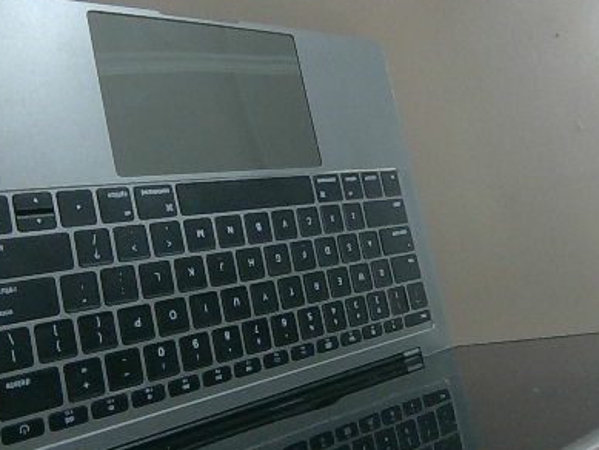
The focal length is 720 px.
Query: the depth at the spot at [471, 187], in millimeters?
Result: 544 millimeters
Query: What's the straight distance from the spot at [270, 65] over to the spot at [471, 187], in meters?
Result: 0.203 meters
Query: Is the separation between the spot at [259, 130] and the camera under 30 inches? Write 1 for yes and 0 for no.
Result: 1
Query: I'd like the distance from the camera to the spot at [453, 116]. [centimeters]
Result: 54.9 centimeters
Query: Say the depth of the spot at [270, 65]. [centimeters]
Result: 42.1 centimeters
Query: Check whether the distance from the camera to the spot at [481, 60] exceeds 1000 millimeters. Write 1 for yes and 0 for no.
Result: 0
